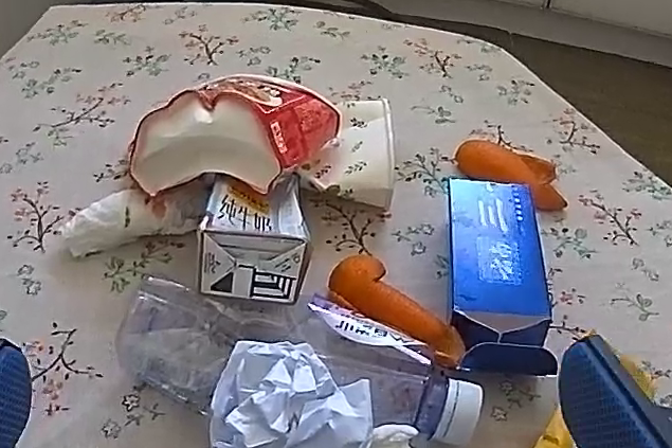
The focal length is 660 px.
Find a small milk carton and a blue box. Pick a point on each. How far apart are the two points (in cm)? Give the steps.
Small milk carton: at (254, 240), depth ≈ 30.3 cm
Blue box: at (501, 298), depth ≈ 33.3 cm
Offset across the image ≈ 13.3 cm
Depth offset = 33.3 − 30.3 = 3.0 cm
Distance = √(offset across the image² + depth offset²) = √(13.3² + 3.0²) = 13.6 cm
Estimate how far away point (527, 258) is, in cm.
35.3
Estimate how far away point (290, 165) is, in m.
0.372
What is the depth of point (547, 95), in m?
0.567
